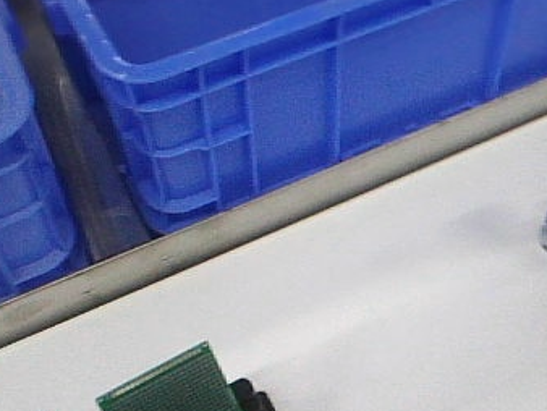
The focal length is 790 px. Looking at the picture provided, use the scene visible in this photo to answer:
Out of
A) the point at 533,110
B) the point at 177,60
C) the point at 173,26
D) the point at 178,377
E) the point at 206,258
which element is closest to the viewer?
the point at 178,377

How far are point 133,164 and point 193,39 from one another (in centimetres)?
17.8

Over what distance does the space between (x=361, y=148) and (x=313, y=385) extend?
0.589ft

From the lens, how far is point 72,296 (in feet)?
1.757

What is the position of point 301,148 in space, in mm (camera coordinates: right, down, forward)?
(20, -40, 551)

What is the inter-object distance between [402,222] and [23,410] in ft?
0.911

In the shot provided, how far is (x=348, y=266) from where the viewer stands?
0.551 metres

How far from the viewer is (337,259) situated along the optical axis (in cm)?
55.5

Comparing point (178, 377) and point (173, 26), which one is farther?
point (173, 26)

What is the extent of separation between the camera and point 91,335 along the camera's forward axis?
533mm

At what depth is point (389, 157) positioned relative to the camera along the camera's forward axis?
586 millimetres

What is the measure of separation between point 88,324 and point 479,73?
12.98 inches

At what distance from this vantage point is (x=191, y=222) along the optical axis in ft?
1.825

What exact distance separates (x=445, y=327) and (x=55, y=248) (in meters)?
0.252

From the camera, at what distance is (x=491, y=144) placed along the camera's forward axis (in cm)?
61.7

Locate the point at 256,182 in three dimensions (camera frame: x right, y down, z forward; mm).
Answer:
(-12, -16, 549)

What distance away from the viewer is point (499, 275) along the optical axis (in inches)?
21.00

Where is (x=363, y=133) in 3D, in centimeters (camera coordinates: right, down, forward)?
(6.5, -5.2, 57.3)

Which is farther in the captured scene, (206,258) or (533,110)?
(533,110)

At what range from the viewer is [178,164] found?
50.7cm

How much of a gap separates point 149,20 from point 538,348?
16.10 inches

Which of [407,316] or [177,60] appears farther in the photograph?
[407,316]

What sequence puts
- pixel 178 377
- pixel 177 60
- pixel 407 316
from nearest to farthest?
pixel 178 377 → pixel 177 60 → pixel 407 316
